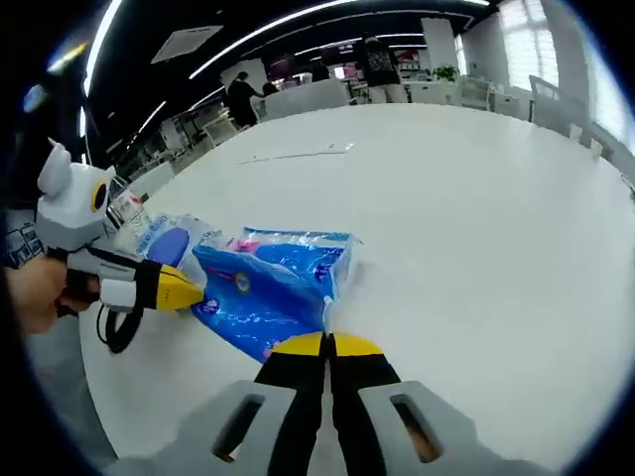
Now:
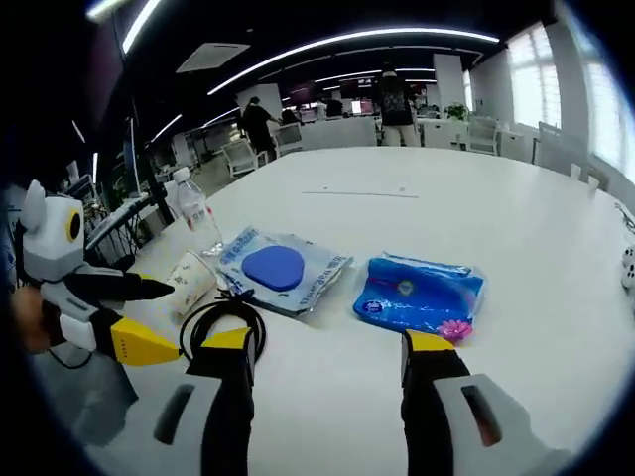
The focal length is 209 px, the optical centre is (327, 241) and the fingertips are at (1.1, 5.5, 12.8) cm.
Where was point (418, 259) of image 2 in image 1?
[288, 230]
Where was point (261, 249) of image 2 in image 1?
[163, 234]
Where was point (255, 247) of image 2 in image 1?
[160, 233]
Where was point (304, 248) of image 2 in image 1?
[192, 226]
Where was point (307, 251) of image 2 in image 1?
[193, 229]
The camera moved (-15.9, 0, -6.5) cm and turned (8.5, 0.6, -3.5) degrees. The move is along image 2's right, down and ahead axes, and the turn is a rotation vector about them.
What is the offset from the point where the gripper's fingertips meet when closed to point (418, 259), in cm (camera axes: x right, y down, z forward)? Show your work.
Same point in image 1: (288, 230)
Lens distortion: small
Corrected for the turn = (288, 230) rotated by (-8.5, -0.6, 3.5) degrees = (285, 259)
Shift in x = 285 − 418 = -133 px
Pixels from centre = 285 − 327 = -42 px
Depth = (focal length × move right − pixels from centre × move ahead) ÷ shift = (209 × (-15.9) − (-42) × (-6.5)) ÷ (-133) = (-3323.1 − 273) ÷ (-133) = -3596.1 ÷ (-133) = 27.0 cm
Right of the camera ≈ 12.6 cm
Down from the camera ≈ 2.5 cm
Offset = (right, down, depth) − fingertips = (12.6, 2.5, 27.0) − (1.1, 5.5, 12.8) = (11.5, -3.0, 14.2) cm
Between the fingers? no
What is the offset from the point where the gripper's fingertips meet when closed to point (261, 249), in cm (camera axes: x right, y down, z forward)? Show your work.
Same point in image 1: (163, 234)
Lens distortion: too large to triangulate
Estimated depth ≈ 33.1 cm
Right of the camera ≈ -10.8 cm
Down from the camera ≈ 1.3 cm
Offset = (right, down, depth) − fingertips = (-10.8, 1.3, 33.1) − (1.1, 5.5, 12.8) = (-11.9, -4.2, 20.3) cm
Between the fingers? no
